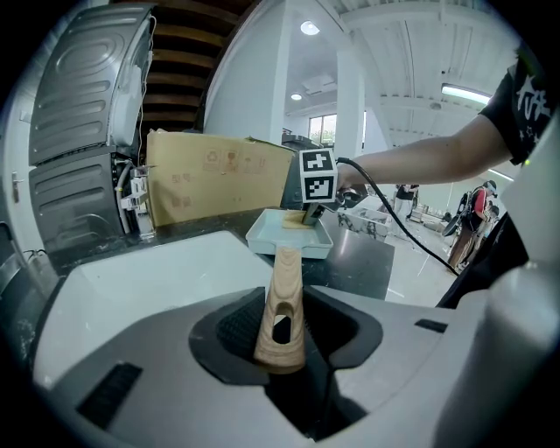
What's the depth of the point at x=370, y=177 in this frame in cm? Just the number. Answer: 22.4
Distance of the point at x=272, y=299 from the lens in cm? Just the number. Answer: 10.1
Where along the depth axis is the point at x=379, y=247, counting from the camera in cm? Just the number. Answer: 30.1
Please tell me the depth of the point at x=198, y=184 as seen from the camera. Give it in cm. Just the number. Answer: 36.5
